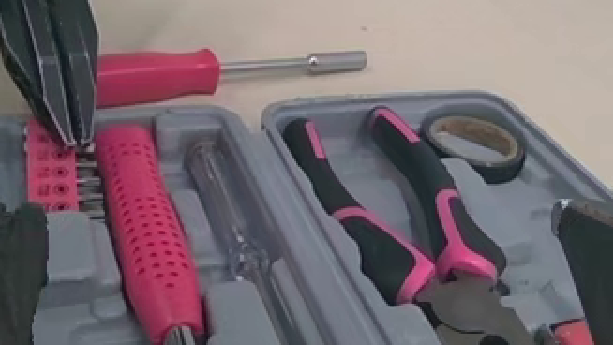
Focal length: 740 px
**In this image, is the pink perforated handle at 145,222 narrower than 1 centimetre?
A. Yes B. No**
B.

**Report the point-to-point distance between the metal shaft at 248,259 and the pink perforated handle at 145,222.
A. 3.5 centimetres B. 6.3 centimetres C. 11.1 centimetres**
A.

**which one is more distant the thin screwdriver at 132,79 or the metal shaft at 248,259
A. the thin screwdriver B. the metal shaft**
A.

